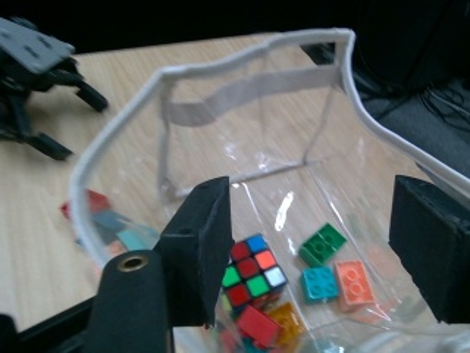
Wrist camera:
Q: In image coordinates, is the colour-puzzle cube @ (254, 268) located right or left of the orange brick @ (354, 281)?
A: left
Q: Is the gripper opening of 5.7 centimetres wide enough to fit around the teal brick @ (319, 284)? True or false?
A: True.
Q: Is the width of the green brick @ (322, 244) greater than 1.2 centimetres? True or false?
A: True.
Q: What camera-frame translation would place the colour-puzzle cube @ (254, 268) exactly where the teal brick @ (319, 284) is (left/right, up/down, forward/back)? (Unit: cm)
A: right by 6, down by 3, forward by 4
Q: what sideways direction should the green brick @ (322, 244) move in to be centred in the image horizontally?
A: left
